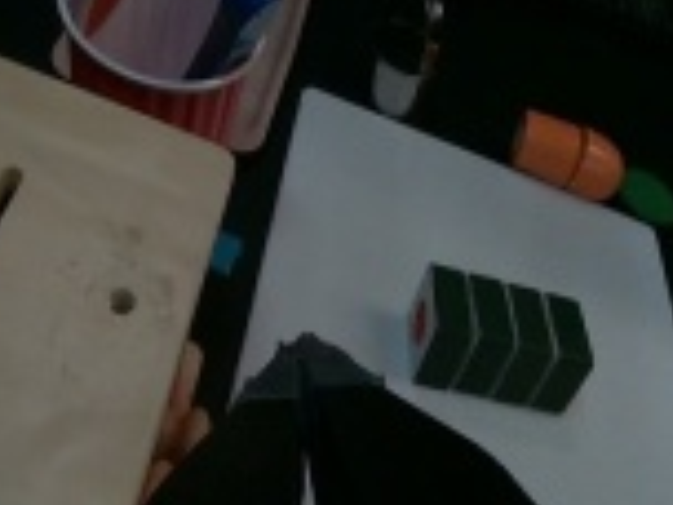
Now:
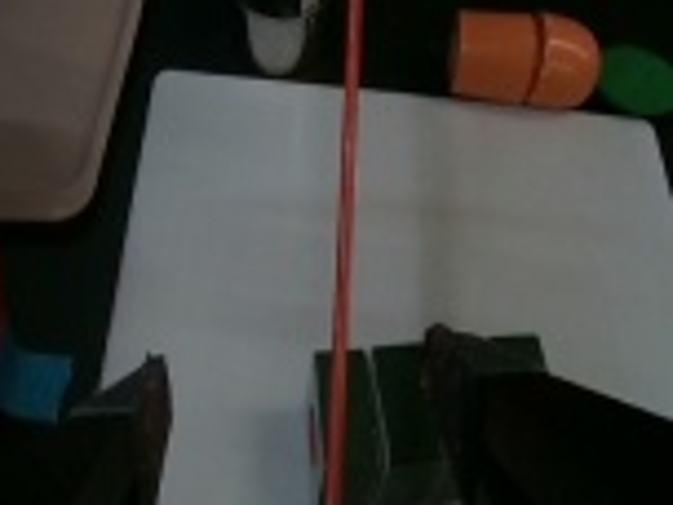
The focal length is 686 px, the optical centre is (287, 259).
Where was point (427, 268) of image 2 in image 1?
[493, 264]
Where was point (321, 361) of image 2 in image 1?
[434, 269]
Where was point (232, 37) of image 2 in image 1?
[355, 84]
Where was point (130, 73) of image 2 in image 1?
[288, 79]
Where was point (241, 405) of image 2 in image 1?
[362, 302]
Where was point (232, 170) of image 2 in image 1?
[356, 164]
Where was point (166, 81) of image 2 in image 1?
[309, 94]
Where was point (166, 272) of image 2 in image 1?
[309, 209]
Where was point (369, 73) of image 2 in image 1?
[455, 136]
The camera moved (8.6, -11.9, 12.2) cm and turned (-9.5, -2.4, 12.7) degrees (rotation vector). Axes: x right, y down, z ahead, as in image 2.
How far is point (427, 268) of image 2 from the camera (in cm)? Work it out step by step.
In image 1: (493, 264)
Lens distortion: small
Corrected for the turn = (493, 264) rotated by (9.5, 2.4, -12.7) degrees = (512, 99)
Shift in y = 99 - 268 = -169 px
Pixels from centre = 99 - 259 = -160 px
Depth = (focal length × move down - pixels from centre × move ahead) / shift = (686 × (-11.9) - (-160) × 12.2) / (-169) = (-8163.4 - (-1952)) / (-169) = -6211.4 / (-169) = 36.8 cm
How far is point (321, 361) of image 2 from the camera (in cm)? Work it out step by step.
In image 1: (434, 269)
Lens distortion: small, but non-square pixels can throw off triangulation
Estimated depth ≈ 28.8 cm
